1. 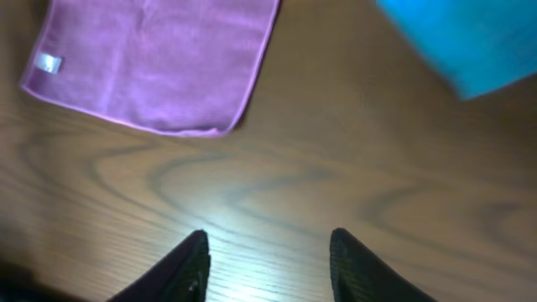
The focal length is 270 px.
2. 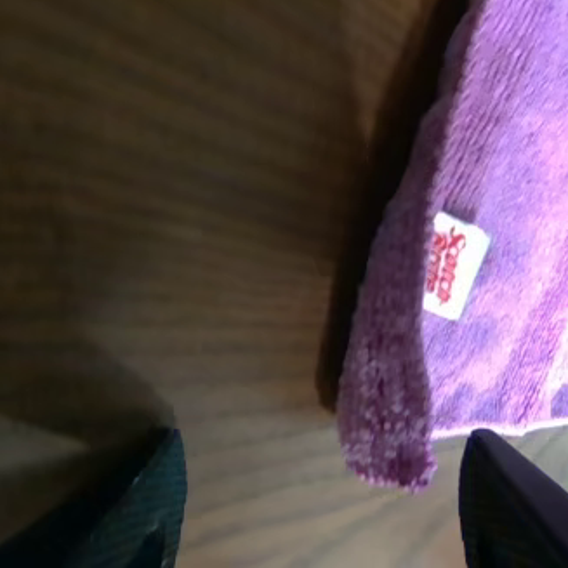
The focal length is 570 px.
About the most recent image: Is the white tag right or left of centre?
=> Right
